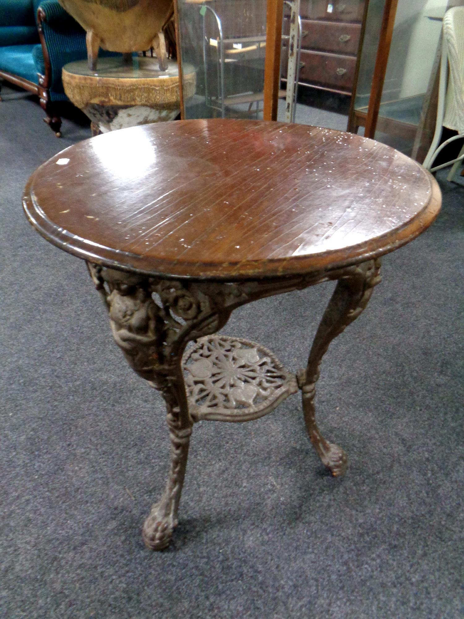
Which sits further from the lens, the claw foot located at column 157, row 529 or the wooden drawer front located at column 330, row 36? wooden drawer front
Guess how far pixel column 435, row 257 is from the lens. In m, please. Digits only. 1.801
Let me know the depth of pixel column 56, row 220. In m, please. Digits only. 0.747
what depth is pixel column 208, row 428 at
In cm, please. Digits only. 122.0
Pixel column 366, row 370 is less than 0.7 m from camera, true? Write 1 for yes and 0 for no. 0
